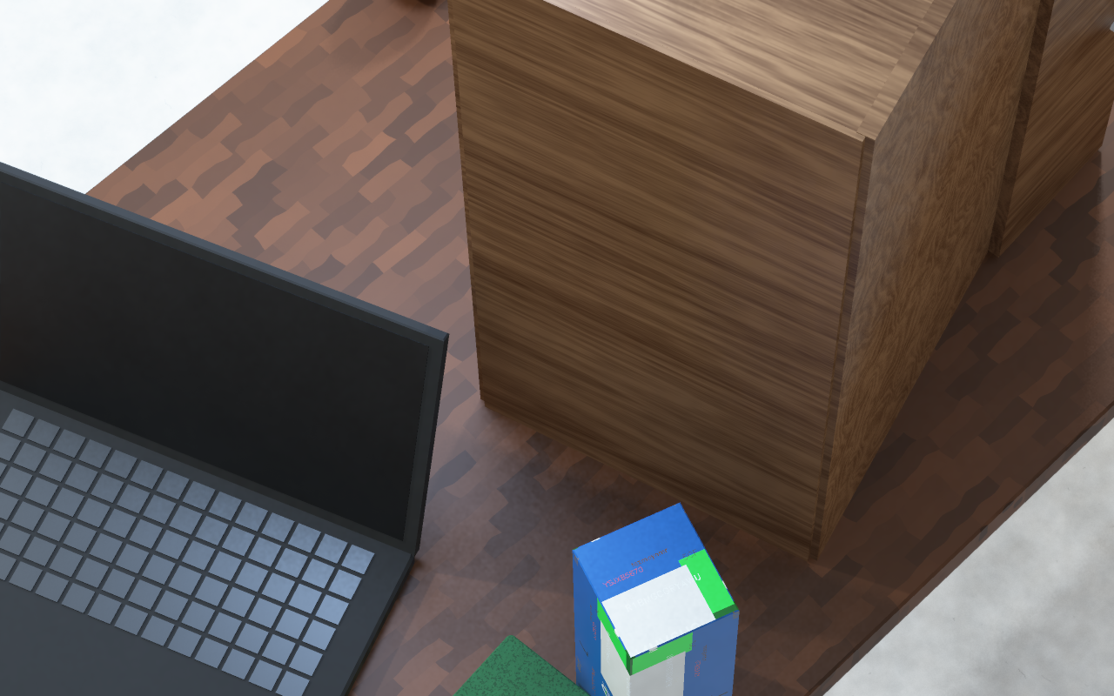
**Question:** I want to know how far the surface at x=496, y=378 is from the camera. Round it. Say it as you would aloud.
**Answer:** Seven feet.

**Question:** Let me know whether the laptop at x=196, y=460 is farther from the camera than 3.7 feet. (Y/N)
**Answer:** Y.

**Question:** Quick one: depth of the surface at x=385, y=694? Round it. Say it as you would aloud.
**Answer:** Six feet.

